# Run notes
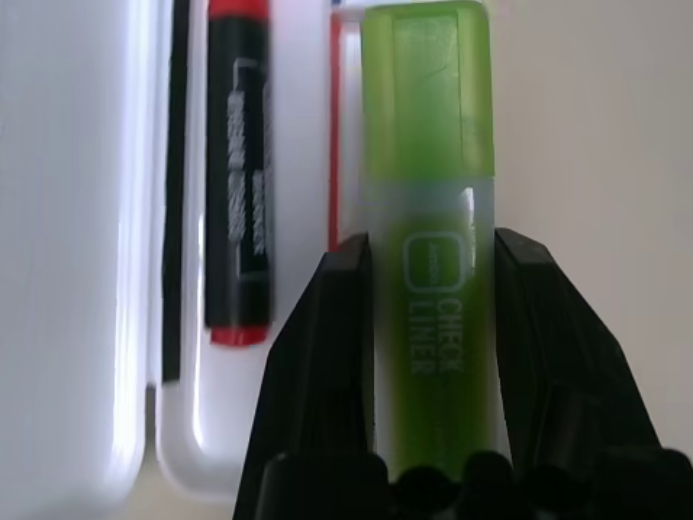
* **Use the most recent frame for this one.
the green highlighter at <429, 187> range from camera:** 11.4 cm
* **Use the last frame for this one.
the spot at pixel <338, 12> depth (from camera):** 16.2 cm
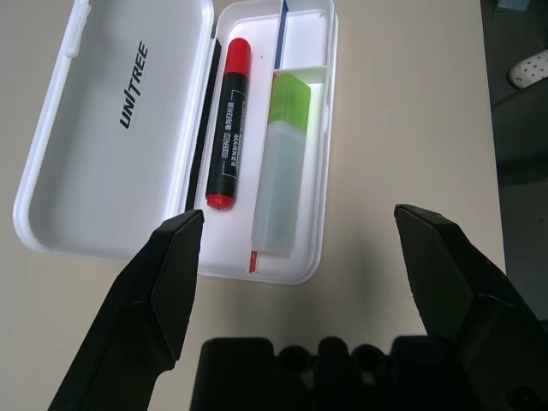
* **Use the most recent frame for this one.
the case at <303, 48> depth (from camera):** 23.7 cm
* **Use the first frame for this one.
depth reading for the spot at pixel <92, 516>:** 15.5 cm
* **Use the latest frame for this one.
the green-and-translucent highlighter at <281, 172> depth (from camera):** 19.9 cm
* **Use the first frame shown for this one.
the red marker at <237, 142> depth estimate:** 15.8 cm
